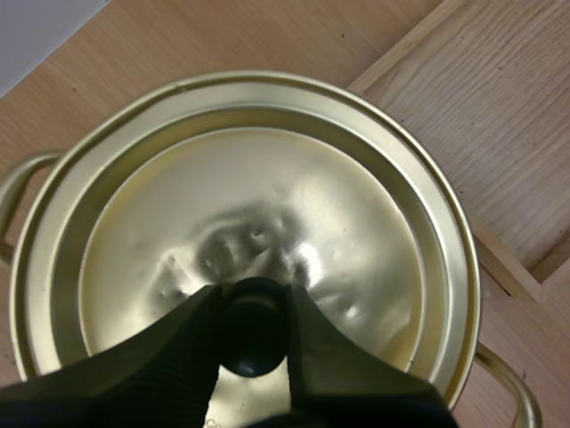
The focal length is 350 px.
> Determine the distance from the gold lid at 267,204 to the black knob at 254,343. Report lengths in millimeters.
Looks like 53 millimetres.
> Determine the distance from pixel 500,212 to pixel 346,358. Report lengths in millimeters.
Looks like 178 millimetres.
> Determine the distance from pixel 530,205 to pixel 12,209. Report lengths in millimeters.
Looks like 259 millimetres.
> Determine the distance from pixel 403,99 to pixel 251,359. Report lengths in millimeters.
Looks like 170 millimetres.
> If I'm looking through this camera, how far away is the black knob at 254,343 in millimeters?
Maybe 113 millimetres.
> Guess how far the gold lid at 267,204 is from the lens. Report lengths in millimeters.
The depth is 139 millimetres.
